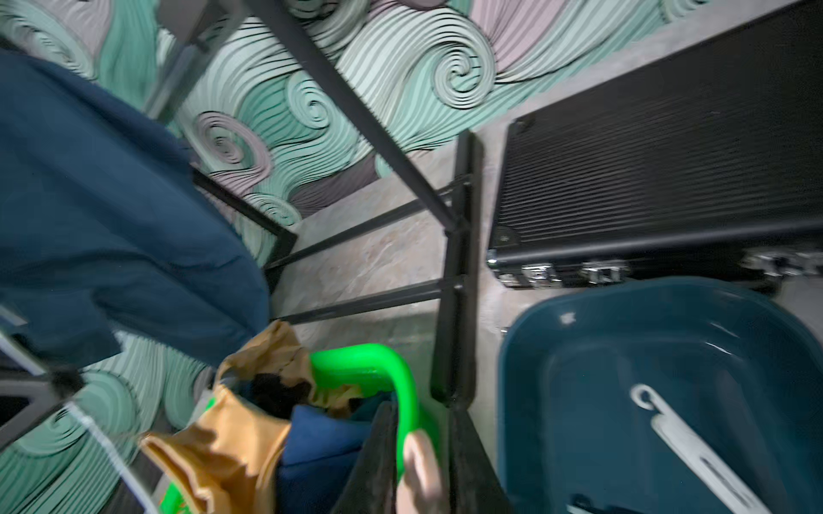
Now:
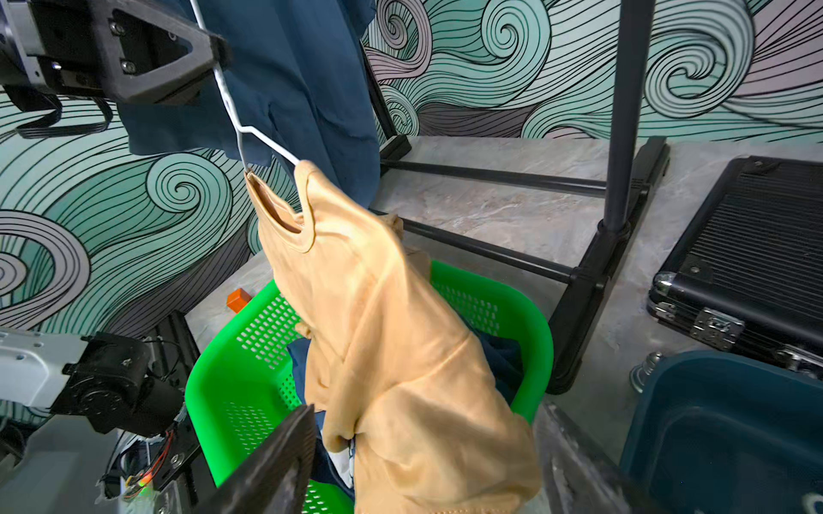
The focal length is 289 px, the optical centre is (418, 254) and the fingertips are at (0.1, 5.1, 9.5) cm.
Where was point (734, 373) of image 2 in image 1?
[557, 312]
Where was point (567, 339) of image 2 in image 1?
[451, 352]
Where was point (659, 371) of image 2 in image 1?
[507, 342]
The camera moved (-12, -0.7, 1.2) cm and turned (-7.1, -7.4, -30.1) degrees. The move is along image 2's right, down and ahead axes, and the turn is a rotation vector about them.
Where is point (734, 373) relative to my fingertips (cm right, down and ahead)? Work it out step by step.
In image 1: (557, 312)
Lens distortion: small
Without the rotation = (557, 312) rotated by (7.1, 7.4, 30.1) degrees = (557, 353)
Shift in x = 557 − 734 = -177 px
Pixels from centre = 557 − 418 = 139 px
Depth = (focal length × move right − pixels from centre × move ahead) ÷ shift = (289 × (-12) − 139 × 1.2) ÷ (-177) = (-3468 − 166.8) ÷ (-177) = -3634.8 ÷ (-177) = 20.5 cm
Right of the camera ≈ 22.5 cm
Down from the camera ≈ 8.0 cm
From the fingertips = (right, down, depth) − fingertips = (22.5, 8.0, 20.5) − (0.1, 5.1, 9.5) = (22.4, 2.9, 11.0) cm
Would closing now pinch that exact spot? no
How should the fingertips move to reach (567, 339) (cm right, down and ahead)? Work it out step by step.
In image 1: (451, 352)
Lens distortion: small
Without the rotation = (451, 352) rotated by (7.1, 7.4, 30.1) degrees = (442, 328)
Shift in x = 442 − 567 = -125 px
Pixels from centre = 442 − 418 = 24 px
Depth = (focal length × move right − pixels from centre × move ahead) ÷ shift = (289 × (-12) − 24 × 1.2) ÷ (-125) = (-3468 − 28.8) ÷ (-125) = -3496.8 ÷ (-125) = 28.0 cm
Right of the camera ≈ 14.4 cm
Down from the camera ≈ 7.7 cm
From the fingertips = (right, down, depth) − fingertips = (14.4, 7.7, 28.0) − (0.1, 5.1, 9.5) = (14.3, 2.6, 18.5) cm
Would closing now pinch that exact spot? no
